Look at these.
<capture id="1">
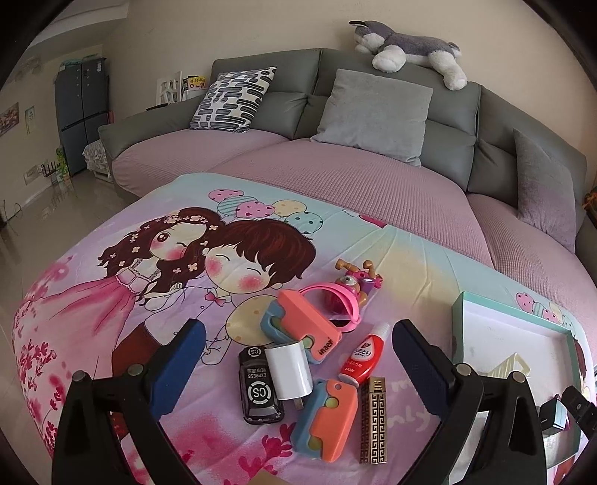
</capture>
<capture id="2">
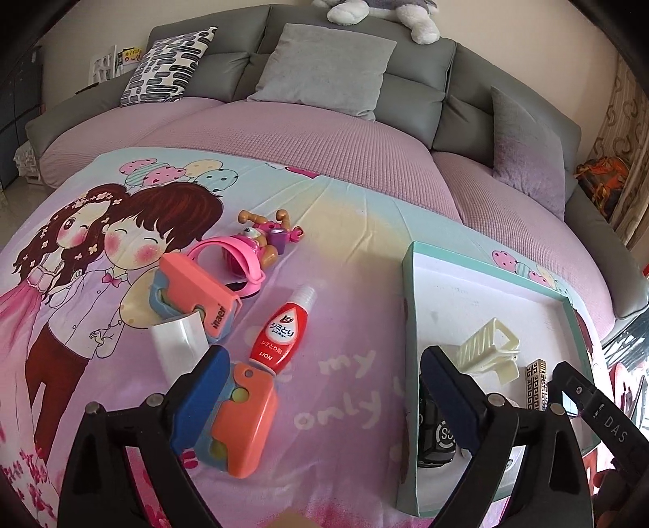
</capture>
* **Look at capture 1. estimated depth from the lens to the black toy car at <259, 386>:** 6 in
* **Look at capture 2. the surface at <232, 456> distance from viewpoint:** 4 in
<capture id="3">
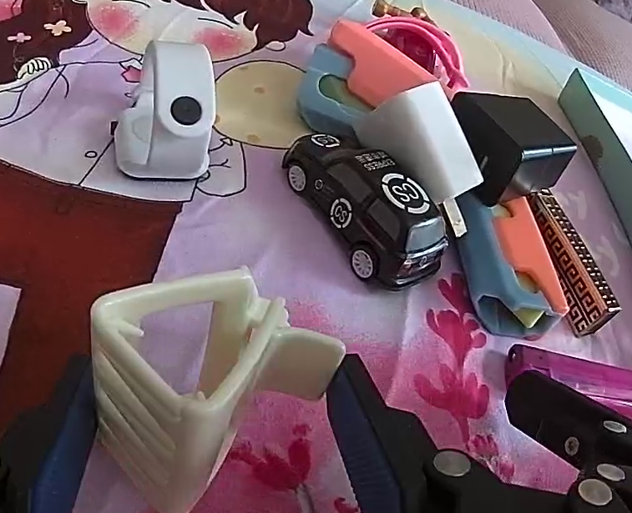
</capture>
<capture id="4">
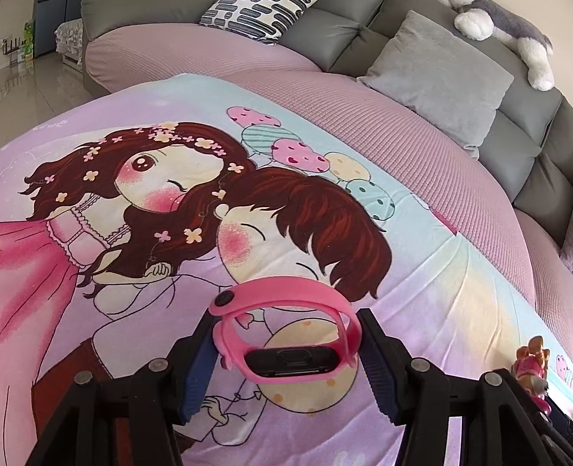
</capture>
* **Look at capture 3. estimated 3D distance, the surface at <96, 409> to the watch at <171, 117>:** 3 in
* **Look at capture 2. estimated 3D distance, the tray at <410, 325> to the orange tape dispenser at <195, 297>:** 6 in
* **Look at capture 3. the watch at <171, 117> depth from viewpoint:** 6 in
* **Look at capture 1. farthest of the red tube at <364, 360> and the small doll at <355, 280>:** the small doll
